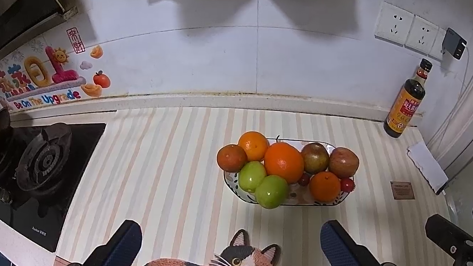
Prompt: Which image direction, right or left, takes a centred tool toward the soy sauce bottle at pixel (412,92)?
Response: right

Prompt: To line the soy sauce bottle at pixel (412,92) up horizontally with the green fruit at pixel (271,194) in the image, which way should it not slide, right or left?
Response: right

